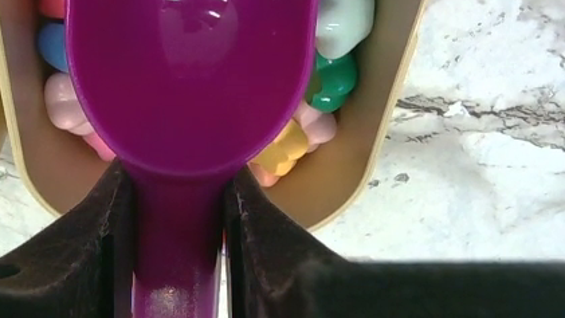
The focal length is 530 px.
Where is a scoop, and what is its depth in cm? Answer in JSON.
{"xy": [192, 42], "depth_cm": 14.0}
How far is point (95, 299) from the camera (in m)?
0.078
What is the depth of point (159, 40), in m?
0.139
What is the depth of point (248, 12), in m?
0.136
